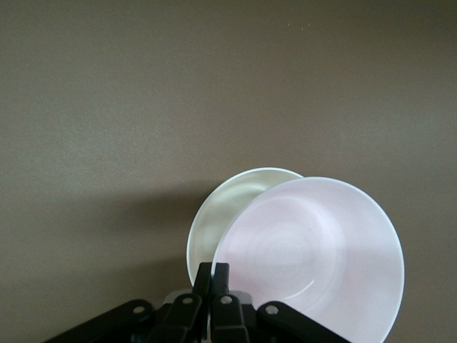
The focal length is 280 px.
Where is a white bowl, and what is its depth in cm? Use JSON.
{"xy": [313, 246], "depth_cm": 19.5}
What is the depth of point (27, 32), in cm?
20.0
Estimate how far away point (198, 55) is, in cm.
23.2
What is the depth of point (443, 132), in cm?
30.7
